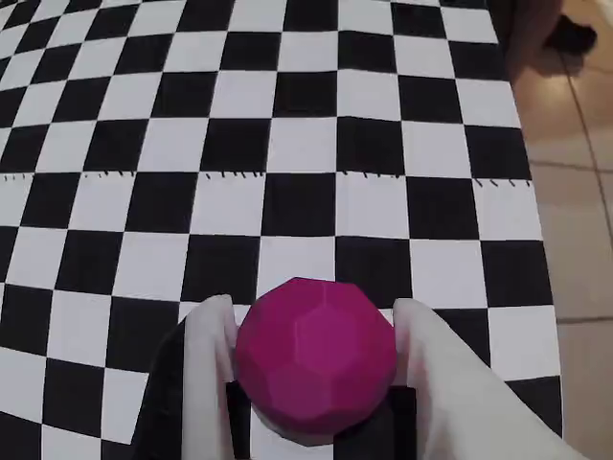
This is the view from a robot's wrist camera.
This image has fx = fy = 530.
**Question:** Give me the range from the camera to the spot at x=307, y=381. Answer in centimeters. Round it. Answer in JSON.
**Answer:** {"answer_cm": 10}

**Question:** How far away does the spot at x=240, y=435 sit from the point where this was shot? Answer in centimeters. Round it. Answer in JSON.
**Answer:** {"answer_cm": 12}

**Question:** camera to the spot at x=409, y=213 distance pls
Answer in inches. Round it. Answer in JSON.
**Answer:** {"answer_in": 6}

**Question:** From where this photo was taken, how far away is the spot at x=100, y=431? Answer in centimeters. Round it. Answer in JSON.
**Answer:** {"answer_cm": 11}

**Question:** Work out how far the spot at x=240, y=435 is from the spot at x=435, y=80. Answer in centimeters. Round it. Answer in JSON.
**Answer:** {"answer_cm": 13}

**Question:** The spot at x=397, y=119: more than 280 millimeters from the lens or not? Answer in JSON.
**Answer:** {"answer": false}

